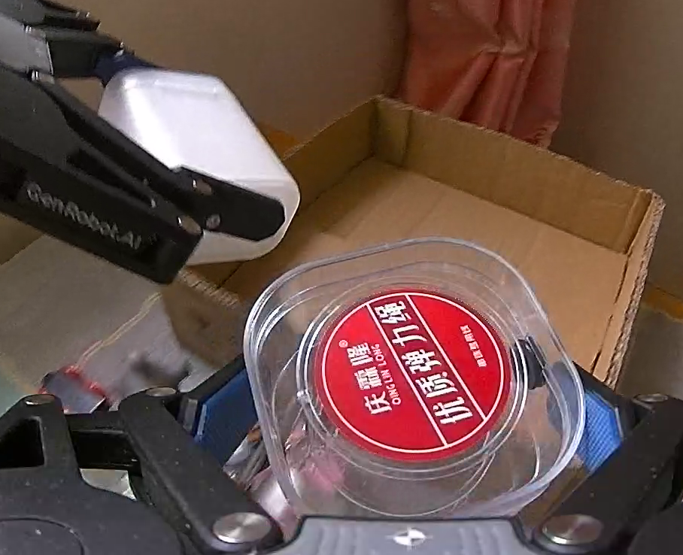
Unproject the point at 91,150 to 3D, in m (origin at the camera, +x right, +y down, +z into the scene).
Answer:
(-0.067, -0.032, 0.136)

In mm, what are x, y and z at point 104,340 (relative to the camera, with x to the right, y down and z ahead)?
(-157, 43, 346)

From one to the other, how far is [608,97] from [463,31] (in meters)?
0.375

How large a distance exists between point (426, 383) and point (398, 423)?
10 millimetres

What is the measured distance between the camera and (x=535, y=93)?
762 mm

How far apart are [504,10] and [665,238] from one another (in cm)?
59.0

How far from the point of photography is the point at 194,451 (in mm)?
79

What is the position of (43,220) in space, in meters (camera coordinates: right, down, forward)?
(-0.075, -0.013, 0.126)

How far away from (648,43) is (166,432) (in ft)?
3.205

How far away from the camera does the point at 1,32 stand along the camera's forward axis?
6.08 inches

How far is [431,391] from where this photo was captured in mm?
109

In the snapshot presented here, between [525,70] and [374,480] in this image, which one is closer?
[374,480]

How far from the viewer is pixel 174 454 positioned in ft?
0.253

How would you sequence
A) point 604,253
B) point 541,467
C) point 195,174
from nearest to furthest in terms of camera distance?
point 541,467
point 195,174
point 604,253

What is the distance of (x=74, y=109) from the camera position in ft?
0.469

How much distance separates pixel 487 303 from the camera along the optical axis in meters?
0.123

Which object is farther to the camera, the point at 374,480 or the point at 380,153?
the point at 380,153

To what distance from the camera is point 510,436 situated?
0.105 m

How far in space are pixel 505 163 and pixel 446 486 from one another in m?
0.348

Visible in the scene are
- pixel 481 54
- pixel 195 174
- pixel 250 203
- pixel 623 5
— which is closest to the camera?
pixel 195 174

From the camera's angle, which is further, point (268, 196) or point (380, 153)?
point (380, 153)

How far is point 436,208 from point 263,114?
1.088ft

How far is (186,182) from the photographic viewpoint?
0.162 meters
